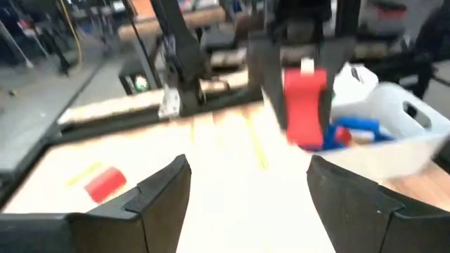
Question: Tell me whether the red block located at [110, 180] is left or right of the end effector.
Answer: left

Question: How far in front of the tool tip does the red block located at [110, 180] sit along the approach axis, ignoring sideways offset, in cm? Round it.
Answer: 24

